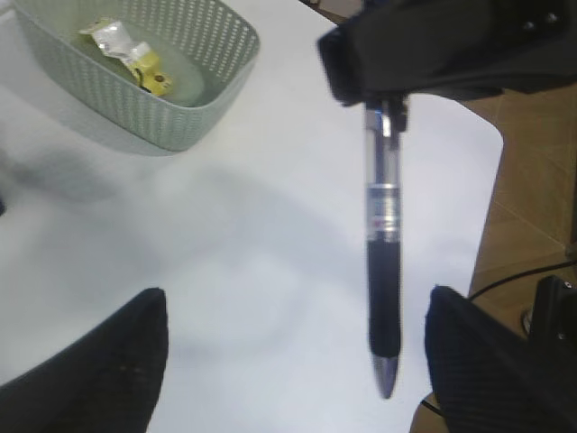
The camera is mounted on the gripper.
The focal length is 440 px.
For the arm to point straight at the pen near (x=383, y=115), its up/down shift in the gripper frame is 0.049 m up.
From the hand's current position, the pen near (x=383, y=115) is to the right.
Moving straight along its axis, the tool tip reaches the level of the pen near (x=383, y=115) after 0.033 m.
